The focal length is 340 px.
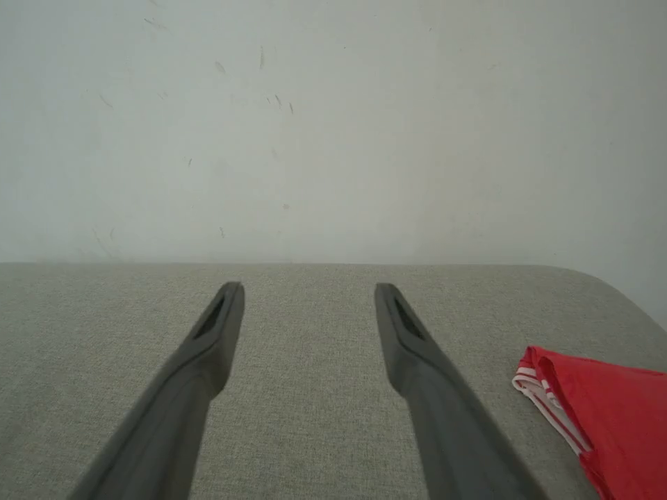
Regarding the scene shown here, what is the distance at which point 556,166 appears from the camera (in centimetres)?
50.6

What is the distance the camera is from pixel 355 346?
12.60 inches

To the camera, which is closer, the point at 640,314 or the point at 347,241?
the point at 640,314

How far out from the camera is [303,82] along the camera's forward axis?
0.481 meters

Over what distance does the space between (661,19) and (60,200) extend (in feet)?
3.143

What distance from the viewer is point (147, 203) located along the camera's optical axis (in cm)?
60.1

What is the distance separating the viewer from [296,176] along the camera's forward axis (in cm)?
55.1

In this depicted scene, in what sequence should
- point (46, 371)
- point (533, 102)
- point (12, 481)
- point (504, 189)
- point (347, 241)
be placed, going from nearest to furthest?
point (12, 481) → point (46, 371) → point (533, 102) → point (504, 189) → point (347, 241)

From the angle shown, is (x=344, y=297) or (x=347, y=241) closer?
(x=344, y=297)

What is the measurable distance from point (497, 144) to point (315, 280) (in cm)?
32.4

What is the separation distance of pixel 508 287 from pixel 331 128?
0.322m

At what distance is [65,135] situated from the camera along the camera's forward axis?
1.806 ft

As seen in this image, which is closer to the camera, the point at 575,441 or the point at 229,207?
the point at 575,441

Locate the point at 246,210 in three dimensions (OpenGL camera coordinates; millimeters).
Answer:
(-153, 68, -590)

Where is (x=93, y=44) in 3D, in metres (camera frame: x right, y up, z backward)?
(-0.359, 0.309, -0.477)

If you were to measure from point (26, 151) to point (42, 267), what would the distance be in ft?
0.753

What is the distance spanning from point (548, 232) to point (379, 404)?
447 mm

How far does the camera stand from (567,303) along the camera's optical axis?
40.2 cm

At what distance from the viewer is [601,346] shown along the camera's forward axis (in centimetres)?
33.3

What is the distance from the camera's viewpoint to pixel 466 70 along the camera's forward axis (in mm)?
456

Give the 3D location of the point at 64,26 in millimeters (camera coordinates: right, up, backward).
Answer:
(-400, 334, -467)

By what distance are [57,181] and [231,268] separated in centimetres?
41.1

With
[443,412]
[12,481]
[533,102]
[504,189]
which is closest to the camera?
[443,412]
